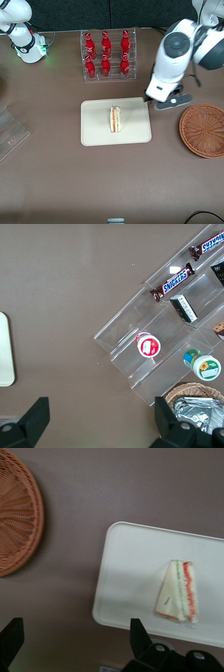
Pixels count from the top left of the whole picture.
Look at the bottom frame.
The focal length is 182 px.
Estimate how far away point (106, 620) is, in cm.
47.2
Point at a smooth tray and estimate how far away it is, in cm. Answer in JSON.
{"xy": [128, 565], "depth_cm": 44.2}
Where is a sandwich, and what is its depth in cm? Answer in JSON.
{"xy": [178, 597], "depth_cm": 37.1}
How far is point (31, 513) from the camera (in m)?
0.424
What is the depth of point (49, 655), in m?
0.510
